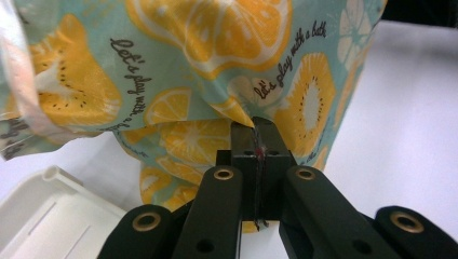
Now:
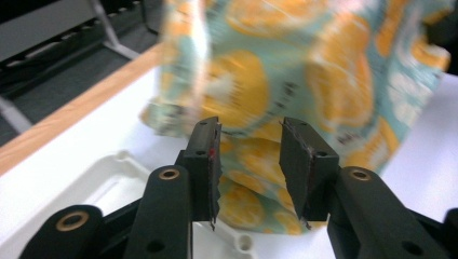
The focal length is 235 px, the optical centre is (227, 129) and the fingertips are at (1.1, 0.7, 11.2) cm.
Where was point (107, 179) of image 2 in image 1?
[45, 200]
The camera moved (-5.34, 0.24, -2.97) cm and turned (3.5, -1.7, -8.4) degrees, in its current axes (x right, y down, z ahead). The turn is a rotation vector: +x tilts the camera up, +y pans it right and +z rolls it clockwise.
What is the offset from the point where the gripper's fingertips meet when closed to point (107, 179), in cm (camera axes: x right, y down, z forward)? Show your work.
Match in image 1: (45, 200)
Lens distortion: small
Without the rotation = (45, 200) rotated by (-3.5, 1.7, 8.4) degrees = (44, 187)
Parallax in x = 44 - 107 = -63 px
Pixels from centre = 44 - 227 = -183 px
Depth = (focal length · move right - pixels from centre · move ahead) / parallax = (235 · (-5.34) - (-183) · (-2.97)) / (-63) = (-1254.9 - 543.51) / (-63) = -1798.41 / (-63) = 28.5 cm
Right of the camera ≈ -14.8 cm
Down from the camera ≈ 6.1 cm
Offset = (right, down, depth) - fingertips = (-14.8, 6.1, 28.5) - (1.1, 0.7, 11.2) = (-15.9, 5.4, 17.3) cm
Between the fingers? no
